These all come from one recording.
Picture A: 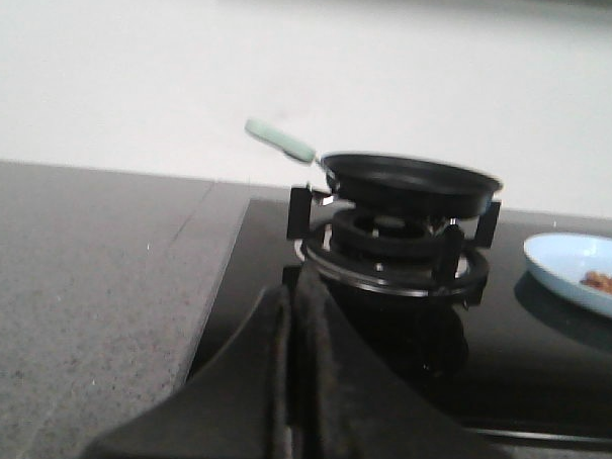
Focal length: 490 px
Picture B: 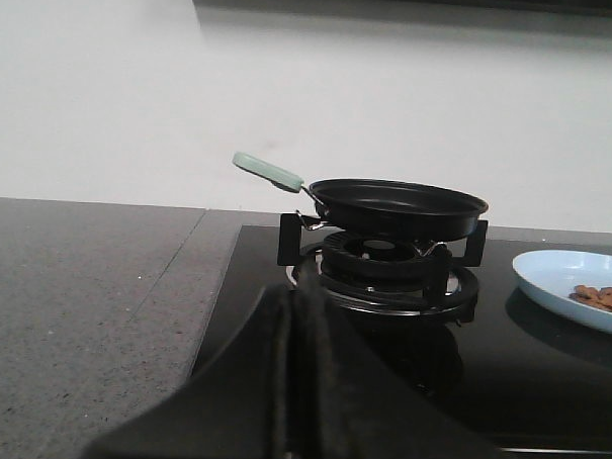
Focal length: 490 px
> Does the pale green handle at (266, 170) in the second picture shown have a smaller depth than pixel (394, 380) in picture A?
No.
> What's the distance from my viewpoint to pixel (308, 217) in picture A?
453 mm.
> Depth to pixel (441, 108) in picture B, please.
714 mm.
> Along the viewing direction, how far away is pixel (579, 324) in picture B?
424 mm.
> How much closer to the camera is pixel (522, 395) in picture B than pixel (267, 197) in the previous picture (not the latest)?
358 mm.
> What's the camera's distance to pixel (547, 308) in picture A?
412 mm.
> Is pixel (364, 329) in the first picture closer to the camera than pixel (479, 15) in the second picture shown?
Yes.
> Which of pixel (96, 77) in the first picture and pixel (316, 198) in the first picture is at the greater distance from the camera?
Pixel (96, 77) in the first picture.
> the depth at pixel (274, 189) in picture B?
740 mm.
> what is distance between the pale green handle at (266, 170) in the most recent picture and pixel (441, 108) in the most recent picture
395 mm.
